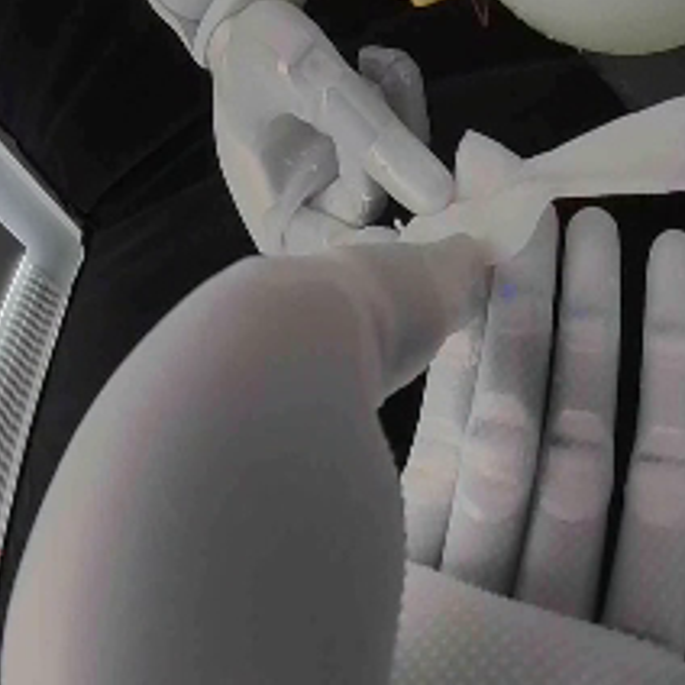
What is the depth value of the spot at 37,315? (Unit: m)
1.215
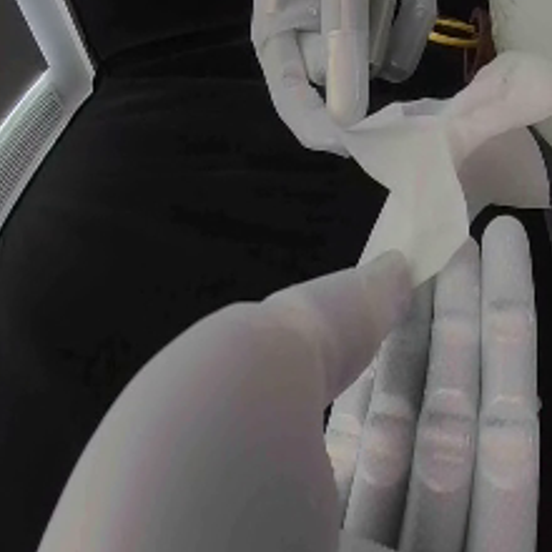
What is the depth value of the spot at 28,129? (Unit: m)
1.091
